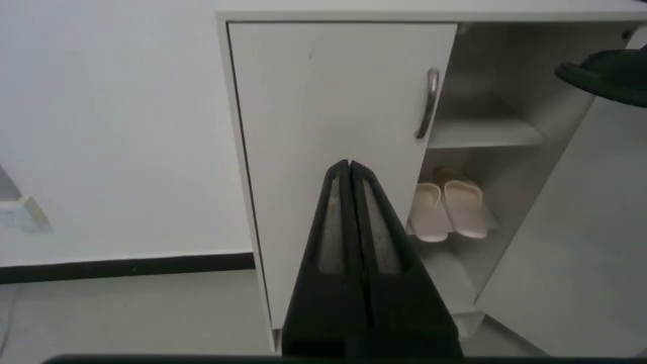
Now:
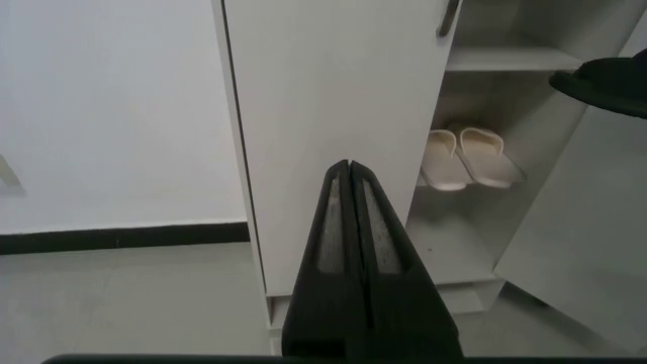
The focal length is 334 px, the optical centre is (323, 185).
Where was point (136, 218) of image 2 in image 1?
[152, 250]
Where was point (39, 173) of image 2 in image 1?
[66, 213]
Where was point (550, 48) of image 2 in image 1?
[520, 120]
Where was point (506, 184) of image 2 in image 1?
[483, 235]
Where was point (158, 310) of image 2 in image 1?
[173, 336]
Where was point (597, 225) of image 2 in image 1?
[559, 275]
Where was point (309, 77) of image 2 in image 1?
[311, 171]
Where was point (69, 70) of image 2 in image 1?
[97, 130]
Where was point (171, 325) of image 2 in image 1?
[185, 349]
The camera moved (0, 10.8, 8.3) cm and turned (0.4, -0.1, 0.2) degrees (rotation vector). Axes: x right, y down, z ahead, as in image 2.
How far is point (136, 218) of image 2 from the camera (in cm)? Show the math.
Same point in image 1: (152, 250)
Lens distortion: small
Corrected for the turn = (152, 250) rotated by (-0.4, 0.1, -0.2) degrees = (153, 253)
Disparity in y = 253 − 218 = 35 px
Pixels from centre = 253 − 185 = 68 px
Depth = (focal length × move down − pixels from centre × move ahead) / disparity = (334 × 10.8 − 68 × 8.3) / 35 = (3607.2 − 564.4) / 35 = 3042.8 / 35 = 86.9 cm
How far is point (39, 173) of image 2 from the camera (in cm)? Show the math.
Same point in image 1: (66, 213)
Lens distortion: small
Corrected for the turn = (66, 213) rotated by (-0.4, 0.1, -0.2) degrees = (67, 216)
Disparity in y = 216 − 173 = 43 px
Pixels from centre = 216 − 185 = 31 px
Depth = (focal length × move down − pixels from centre × move ahead) / disparity = (334 × 10.8 − 31 × 8.3) / 43 = (3607.2 − 257.3) / 43 = 3349.9 / 43 = 77.9 cm
